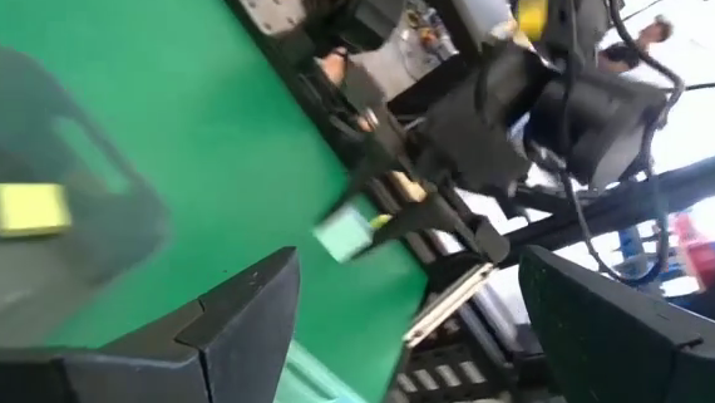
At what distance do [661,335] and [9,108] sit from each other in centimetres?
32.4

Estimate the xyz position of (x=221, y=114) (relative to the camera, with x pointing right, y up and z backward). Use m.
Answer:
(-0.144, 0.092, -0.435)

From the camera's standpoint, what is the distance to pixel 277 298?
0.089 m

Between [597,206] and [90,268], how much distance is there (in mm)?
483

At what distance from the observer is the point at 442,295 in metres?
0.536

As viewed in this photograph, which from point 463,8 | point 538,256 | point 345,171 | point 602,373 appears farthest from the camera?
point 463,8

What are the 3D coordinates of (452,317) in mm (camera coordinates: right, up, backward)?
(143, -174, -608)

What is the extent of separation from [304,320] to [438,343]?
0.308 meters

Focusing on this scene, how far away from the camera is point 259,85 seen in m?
0.496

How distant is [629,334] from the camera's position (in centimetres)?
6.6

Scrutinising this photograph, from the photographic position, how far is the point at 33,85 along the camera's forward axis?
9.30 inches

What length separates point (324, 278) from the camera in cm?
44.9

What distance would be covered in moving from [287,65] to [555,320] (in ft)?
1.620

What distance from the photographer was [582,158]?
25.6 centimetres

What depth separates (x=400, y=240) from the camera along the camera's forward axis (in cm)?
58.2

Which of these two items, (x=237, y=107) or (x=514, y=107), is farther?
(x=237, y=107)

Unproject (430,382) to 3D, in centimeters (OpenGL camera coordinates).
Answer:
(12.2, -30.0, -67.0)

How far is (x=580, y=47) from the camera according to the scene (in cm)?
27.0

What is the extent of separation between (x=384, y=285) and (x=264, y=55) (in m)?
0.331

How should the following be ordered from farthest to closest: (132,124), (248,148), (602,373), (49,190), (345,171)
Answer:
(345,171)
(248,148)
(132,124)
(49,190)
(602,373)

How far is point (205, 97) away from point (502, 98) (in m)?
0.300

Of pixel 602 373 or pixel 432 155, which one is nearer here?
pixel 602 373
